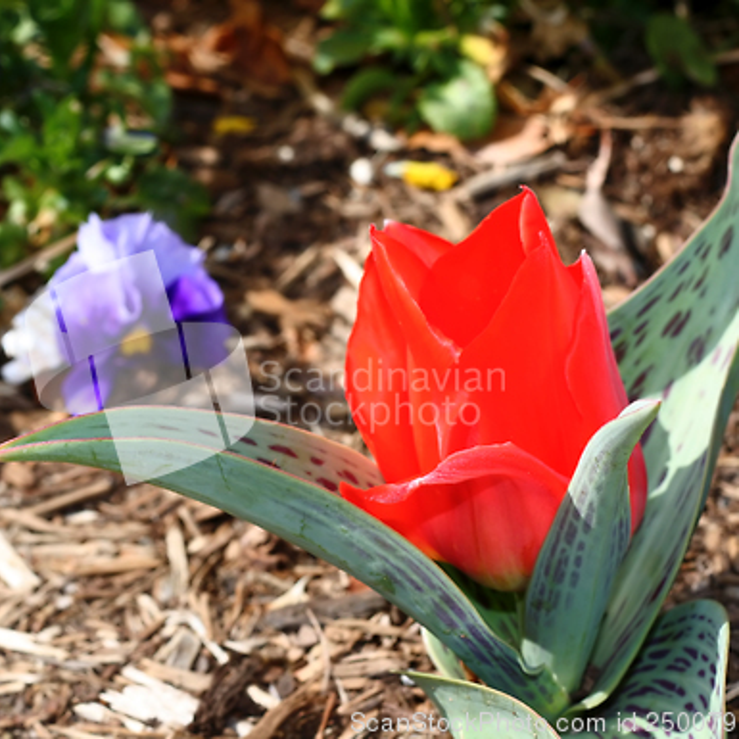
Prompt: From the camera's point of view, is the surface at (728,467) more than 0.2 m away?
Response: Yes

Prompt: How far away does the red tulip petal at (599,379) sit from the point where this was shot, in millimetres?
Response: I'd say 248 mm.

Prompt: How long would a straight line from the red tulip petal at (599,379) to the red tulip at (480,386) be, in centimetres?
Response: ~2 cm

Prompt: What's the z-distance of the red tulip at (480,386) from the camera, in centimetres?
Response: I'd say 24 cm.

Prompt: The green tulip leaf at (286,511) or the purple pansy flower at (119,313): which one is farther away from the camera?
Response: The more distant is the purple pansy flower.

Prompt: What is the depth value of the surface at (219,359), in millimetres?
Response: Around 436 mm.

